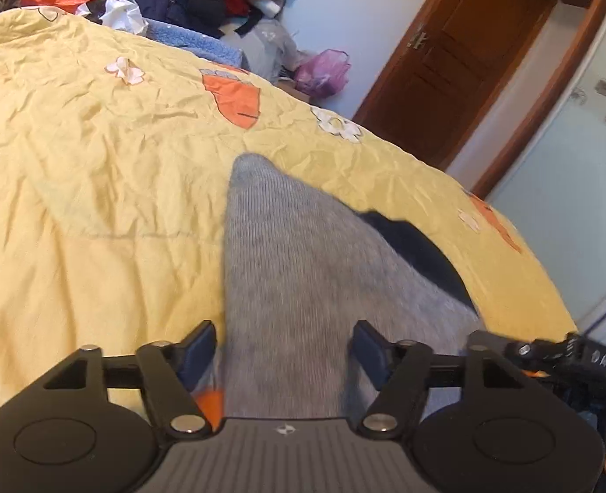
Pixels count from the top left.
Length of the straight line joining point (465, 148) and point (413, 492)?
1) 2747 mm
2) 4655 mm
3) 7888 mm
1) 2747 mm
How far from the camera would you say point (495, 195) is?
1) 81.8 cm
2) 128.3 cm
2) 128.3 cm
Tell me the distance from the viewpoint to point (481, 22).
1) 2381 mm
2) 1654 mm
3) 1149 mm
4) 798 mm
2) 1654 mm
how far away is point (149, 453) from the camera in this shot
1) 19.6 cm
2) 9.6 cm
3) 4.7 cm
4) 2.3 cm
3) 4.7 cm
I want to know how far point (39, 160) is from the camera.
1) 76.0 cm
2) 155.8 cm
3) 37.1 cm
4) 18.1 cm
4) 18.1 cm
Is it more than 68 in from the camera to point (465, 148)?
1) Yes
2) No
1) Yes
